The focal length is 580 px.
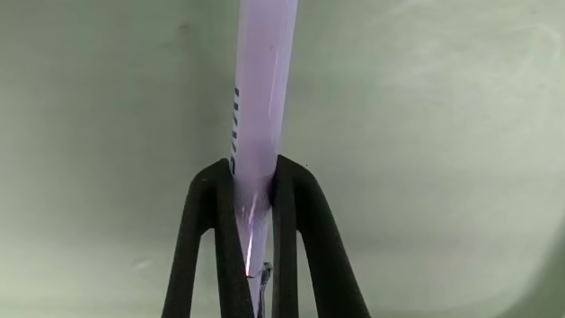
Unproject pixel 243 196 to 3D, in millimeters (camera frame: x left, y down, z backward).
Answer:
(7, 7, -108)

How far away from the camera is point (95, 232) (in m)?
0.165

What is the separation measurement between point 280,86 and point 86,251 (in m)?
0.104

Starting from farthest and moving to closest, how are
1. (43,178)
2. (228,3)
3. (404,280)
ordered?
(404,280) → (43,178) → (228,3)

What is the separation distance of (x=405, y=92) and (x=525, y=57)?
2.6 centimetres

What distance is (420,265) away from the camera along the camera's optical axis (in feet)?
0.588

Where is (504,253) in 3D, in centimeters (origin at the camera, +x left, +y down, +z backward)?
(-6.3, 2.8, -17.8)

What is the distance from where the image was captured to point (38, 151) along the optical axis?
147 mm

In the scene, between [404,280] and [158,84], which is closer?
[158,84]

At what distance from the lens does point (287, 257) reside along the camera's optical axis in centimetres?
8.9

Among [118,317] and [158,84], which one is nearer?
[158,84]

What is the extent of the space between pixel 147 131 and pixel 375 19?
2.35 inches

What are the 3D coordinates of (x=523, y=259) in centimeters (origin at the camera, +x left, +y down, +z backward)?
(-6.9, 3.0, -18.0)

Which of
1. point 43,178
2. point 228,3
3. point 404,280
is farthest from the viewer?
point 404,280

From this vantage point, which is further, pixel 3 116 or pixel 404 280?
pixel 404 280

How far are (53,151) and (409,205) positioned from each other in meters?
0.097

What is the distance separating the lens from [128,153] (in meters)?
0.149

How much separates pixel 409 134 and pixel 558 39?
0.037 metres

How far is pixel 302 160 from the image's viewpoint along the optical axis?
154 millimetres

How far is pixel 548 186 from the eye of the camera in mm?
163

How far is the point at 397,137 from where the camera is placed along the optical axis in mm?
151

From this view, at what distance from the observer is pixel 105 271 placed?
6.90 inches

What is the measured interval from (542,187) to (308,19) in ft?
0.262
